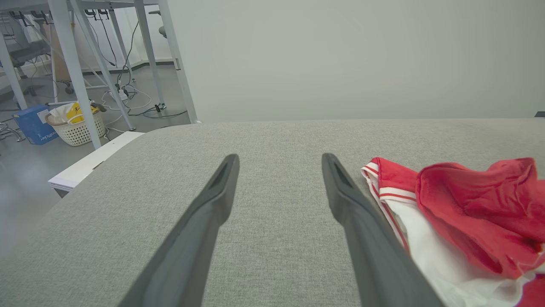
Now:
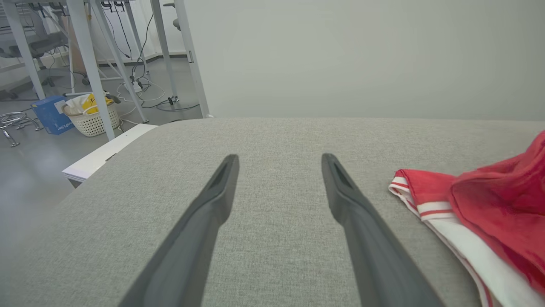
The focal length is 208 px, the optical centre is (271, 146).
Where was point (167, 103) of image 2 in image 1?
[154, 110]
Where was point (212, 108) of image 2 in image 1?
[200, 114]
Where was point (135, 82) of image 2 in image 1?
[121, 90]
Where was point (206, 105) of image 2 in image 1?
[194, 111]
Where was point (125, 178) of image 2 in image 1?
[116, 182]
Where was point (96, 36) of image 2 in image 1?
[79, 44]
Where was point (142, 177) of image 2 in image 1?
[133, 181]
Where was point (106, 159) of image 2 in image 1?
[93, 167]
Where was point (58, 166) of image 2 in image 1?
[42, 177]
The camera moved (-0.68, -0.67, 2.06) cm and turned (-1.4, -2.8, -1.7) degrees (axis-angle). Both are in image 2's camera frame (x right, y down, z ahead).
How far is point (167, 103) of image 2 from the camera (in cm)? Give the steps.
In image 1: (154, 110)
Lens distortion: small
Corrected for the turn = (154, 110) rotated by (1.4, 2.8, 1.7) degrees = (168, 102)
Disparity in x = 168 - 167 = 1 px, too small to triangulate
Depth: about 154.2 cm
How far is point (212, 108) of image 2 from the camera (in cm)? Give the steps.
In image 1: (200, 114)
Lens distortion: small
Corrected for the turn = (200, 114) rotated by (1.4, 2.8, 1.7) degrees = (212, 107)
Disparity in y = 107 - 108 = -1 px, too small to triangulate
Depth: about 73.0 cm
